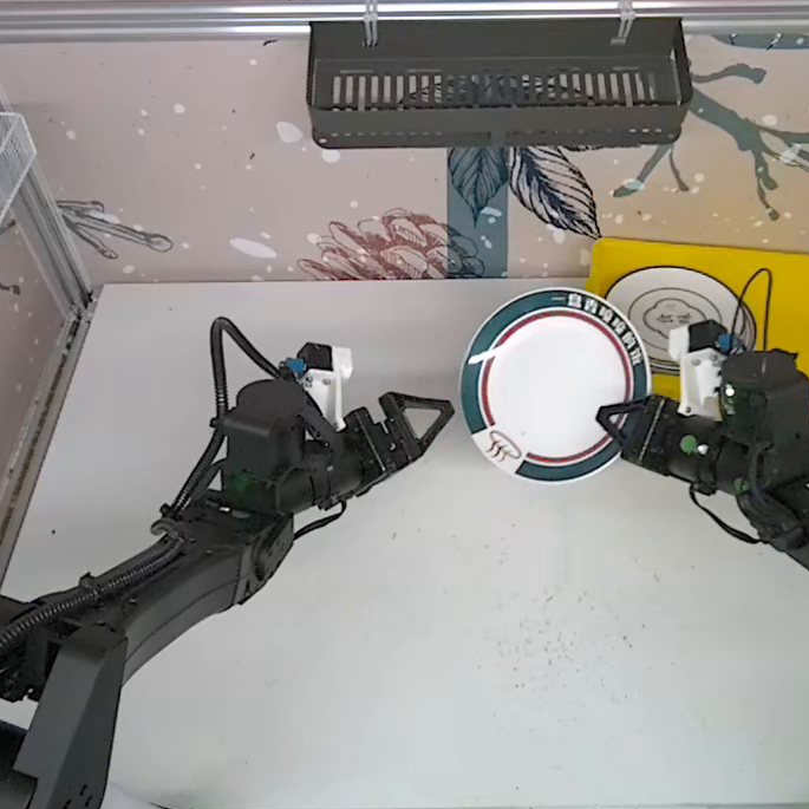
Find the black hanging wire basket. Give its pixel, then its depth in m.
(402, 86), 1.104 m
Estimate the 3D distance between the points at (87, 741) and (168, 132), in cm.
83.3
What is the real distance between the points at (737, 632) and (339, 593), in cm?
42.9
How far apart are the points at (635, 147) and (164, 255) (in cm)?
68.6
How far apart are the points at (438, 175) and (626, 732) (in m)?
0.726
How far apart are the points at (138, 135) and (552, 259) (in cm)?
59.3
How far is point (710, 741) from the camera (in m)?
0.845
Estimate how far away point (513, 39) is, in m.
0.975
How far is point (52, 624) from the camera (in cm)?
48.6
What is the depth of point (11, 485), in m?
1.093
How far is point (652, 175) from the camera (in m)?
1.173
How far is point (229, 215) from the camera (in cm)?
119.7
